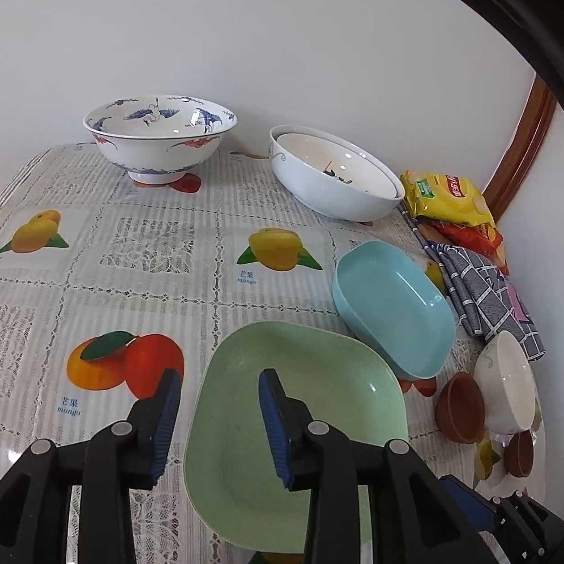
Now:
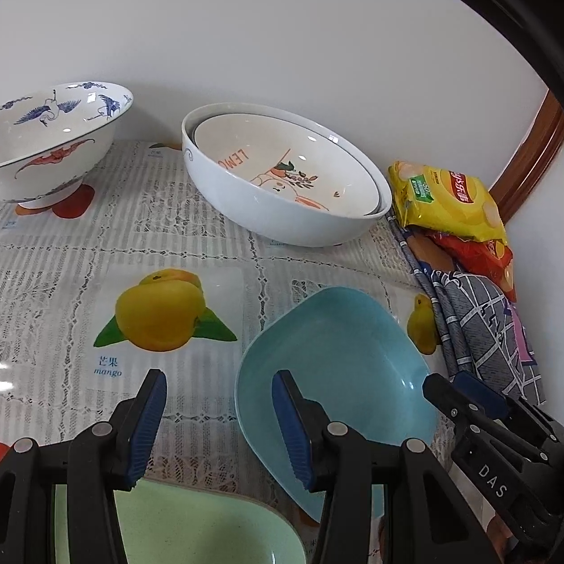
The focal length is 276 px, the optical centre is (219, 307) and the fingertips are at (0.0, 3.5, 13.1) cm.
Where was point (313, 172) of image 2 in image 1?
[349, 178]
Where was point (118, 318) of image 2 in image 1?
[252, 247]
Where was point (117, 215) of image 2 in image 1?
[225, 194]
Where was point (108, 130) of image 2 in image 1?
[227, 134]
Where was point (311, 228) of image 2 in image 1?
[360, 206]
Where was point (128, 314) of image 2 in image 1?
[259, 246]
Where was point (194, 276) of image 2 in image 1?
[292, 231]
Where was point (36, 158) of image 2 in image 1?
[187, 140]
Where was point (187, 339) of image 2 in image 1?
[294, 265]
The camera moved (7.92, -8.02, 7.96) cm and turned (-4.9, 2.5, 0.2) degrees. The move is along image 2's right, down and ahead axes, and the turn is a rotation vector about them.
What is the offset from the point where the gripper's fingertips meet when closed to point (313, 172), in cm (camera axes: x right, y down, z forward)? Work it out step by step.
Same point in image 1: (349, 178)
Lens distortion: too large to triangulate
Depth by eye ≈ 26.7 cm
Right of the camera ≈ 10.4 cm
Down from the camera ≈ -14.9 cm
Offset = (right, down, depth) - fingertips = (10.4, -14.9, 26.7) - (0.0, 3.5, 13.1) = (10.4, -18.4, 13.6) cm
Between the fingers? no
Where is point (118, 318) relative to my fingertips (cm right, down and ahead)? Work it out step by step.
Same point in image 1: (252, 247)
Lens distortion: small
Corrected for the turn = (252, 247) rotated by (4.9, -2.5, -0.2) degrees = (240, 222)
Shift in x = 240 - 118 = 122 px
Pixels from centre = 240 - 219 = 21 px
Depth = (focal length · move right - pixels from centre · move ahead) / shift = (276 · 7.92 - 21 · 7.96) / 122 = (2185.92 - 167.16) / 122 = 2018.76 / 122 = 16.5 cm
Right of the camera ≈ -6.4 cm
Down from the camera ≈ 0.7 cm
Offset = (right, down, depth) - fingertips = (-6.4, 0.7, 16.5) - (0.0, 3.5, 13.1) = (-6.4, -2.8, 3.4) cm
Between the fingers? no
